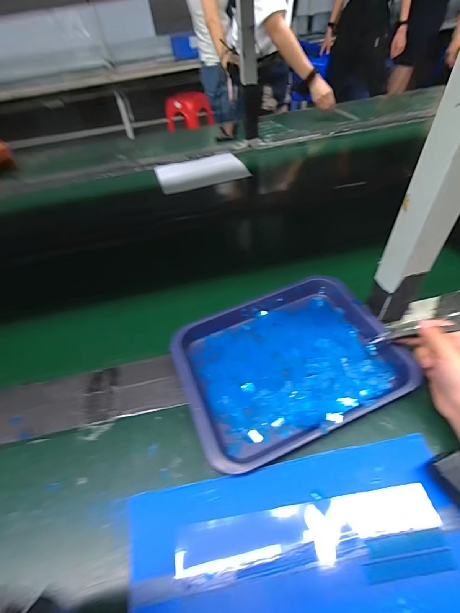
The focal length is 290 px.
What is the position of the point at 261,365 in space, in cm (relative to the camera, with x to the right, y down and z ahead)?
(4.5, 8.3, 41.5)

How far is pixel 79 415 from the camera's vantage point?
1.310 feet

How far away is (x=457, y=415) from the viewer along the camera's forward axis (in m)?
0.320

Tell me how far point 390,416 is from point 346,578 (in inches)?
6.79

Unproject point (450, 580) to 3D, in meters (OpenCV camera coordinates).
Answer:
(0.197, 0.244, 0.263)

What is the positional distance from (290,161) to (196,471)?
1323 millimetres

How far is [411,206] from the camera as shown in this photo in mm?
324

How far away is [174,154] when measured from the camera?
1.051 m

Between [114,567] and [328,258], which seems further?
[328,258]

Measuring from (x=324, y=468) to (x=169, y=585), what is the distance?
18.6 cm

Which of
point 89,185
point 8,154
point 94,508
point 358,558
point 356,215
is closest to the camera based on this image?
point 358,558

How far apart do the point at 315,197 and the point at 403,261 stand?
115.8cm

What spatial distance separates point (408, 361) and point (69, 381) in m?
0.474

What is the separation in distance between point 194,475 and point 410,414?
269mm

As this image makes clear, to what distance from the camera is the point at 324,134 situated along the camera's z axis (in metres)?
1.072

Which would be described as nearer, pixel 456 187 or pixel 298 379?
pixel 456 187

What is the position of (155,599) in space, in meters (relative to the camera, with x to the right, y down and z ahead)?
(-0.068, 0.265, 0.267)

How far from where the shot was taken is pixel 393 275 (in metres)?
0.382

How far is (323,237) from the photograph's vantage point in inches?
59.10

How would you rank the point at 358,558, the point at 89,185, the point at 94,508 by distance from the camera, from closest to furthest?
the point at 358,558
the point at 94,508
the point at 89,185

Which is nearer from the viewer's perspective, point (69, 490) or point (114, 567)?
point (114, 567)

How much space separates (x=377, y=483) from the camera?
31.5cm

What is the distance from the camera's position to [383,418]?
14.29 inches
